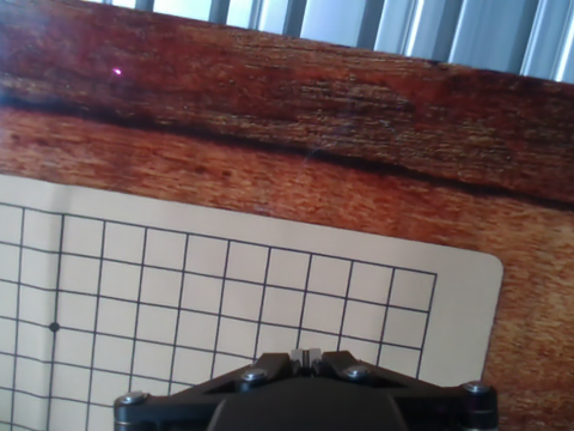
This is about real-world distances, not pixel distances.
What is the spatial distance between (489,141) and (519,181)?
0.089 feet

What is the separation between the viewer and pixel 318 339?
1.029ft

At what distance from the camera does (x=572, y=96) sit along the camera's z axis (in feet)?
0.913

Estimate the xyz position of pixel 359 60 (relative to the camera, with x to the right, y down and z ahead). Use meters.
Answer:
(0.039, -0.083, 0.287)

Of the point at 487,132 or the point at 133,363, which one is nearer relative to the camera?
the point at 487,132

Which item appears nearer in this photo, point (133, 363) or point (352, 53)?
point (352, 53)

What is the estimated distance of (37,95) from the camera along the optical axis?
0.307m

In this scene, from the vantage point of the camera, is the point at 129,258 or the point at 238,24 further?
the point at 129,258

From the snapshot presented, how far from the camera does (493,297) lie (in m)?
0.299

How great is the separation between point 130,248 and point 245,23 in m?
0.141

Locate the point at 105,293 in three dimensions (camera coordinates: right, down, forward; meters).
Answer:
(-0.105, 0.045, 0.322)

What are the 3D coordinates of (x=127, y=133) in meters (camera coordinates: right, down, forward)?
(-0.088, -0.046, 0.306)

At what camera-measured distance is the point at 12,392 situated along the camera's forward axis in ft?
1.108

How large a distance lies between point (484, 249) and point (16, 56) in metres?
0.279

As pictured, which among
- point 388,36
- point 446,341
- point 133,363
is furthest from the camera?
point 133,363

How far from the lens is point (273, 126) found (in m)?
0.297

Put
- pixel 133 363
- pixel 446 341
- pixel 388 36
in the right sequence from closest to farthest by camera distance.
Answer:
pixel 388 36 < pixel 446 341 < pixel 133 363

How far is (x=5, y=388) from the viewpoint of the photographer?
1.108 ft

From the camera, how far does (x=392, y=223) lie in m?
0.299

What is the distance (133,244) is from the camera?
315mm

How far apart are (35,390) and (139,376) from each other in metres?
0.065

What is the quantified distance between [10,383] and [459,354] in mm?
268

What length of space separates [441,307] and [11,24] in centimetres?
28.4
